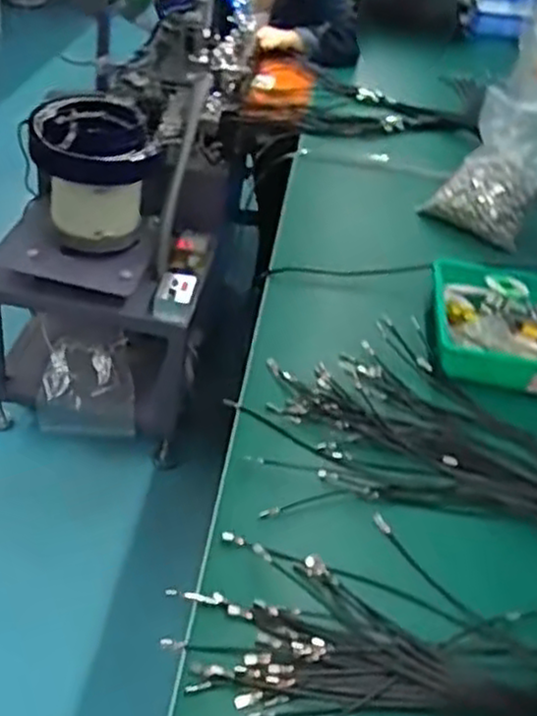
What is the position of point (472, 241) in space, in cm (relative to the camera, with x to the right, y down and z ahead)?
(37.4, -22.0, 148.4)

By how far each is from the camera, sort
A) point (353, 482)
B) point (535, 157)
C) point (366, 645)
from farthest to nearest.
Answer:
1. point (535, 157)
2. point (353, 482)
3. point (366, 645)

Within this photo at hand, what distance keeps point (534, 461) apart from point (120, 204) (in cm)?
94.3

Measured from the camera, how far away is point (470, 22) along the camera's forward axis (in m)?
2.379

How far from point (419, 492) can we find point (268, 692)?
0.333 meters

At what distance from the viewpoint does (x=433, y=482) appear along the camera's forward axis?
0.966m

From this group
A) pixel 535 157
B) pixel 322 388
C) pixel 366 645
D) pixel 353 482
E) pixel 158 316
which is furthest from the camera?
pixel 158 316

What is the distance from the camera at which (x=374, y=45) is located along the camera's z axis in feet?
7.610

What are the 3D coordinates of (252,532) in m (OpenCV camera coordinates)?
(-0.021, 0.198, 0.869)

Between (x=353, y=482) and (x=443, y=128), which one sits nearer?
(x=353, y=482)

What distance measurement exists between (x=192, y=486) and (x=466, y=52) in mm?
1464

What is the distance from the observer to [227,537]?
0.841m

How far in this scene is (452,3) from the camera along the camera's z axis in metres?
2.319

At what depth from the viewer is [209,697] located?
70.5cm

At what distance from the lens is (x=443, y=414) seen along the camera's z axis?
41.33 inches

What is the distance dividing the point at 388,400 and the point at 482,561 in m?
0.245

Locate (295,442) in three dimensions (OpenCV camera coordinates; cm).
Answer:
(3.1, 10.7, 98.6)

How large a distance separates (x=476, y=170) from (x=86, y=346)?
962 millimetres

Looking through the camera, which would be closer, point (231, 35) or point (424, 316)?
point (424, 316)

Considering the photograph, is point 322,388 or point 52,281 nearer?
point 322,388

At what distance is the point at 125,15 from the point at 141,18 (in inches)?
1.56

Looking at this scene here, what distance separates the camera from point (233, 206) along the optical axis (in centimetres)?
232.9

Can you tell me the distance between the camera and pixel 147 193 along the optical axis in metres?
1.616
